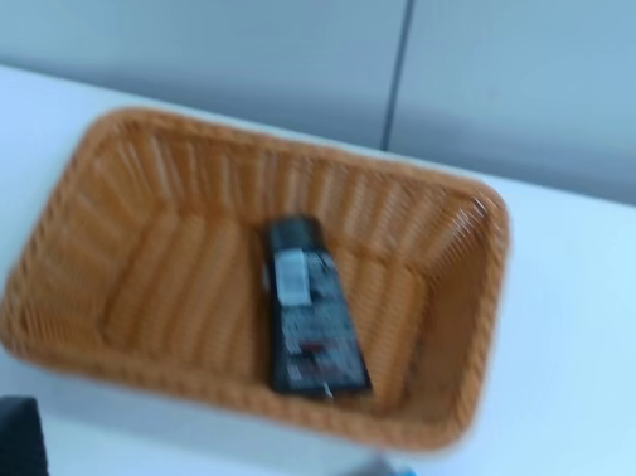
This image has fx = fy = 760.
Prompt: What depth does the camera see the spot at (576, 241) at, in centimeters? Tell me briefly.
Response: Approximately 59.9 centimeters.

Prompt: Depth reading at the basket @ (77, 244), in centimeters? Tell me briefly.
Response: Approximately 51.9 centimeters.

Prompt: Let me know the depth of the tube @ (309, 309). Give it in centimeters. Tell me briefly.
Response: 50.2 centimeters or so.

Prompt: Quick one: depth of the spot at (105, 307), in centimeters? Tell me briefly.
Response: That's 54.2 centimeters.

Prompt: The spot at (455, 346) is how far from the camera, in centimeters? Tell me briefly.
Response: Around 47.8 centimeters.

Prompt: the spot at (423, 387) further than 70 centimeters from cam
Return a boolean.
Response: false

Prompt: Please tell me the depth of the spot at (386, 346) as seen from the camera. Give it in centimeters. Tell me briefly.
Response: 53.4 centimeters from the camera.

